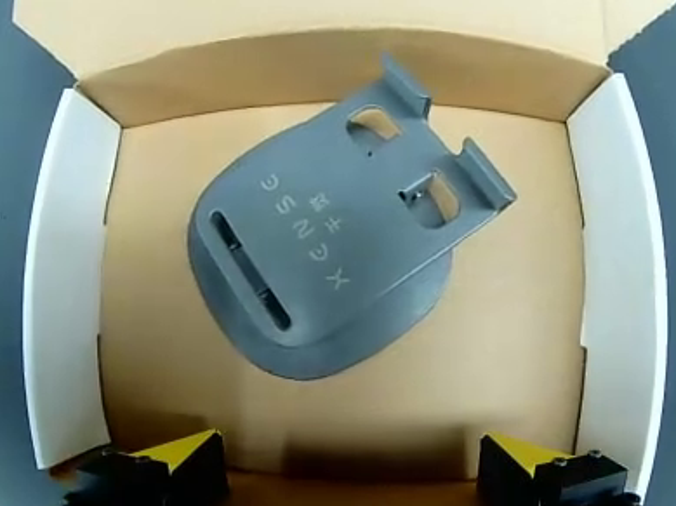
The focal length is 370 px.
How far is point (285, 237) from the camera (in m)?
0.097
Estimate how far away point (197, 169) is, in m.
0.119
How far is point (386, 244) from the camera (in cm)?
9.7
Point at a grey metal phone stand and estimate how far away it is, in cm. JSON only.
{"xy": [329, 242], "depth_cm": 9.7}
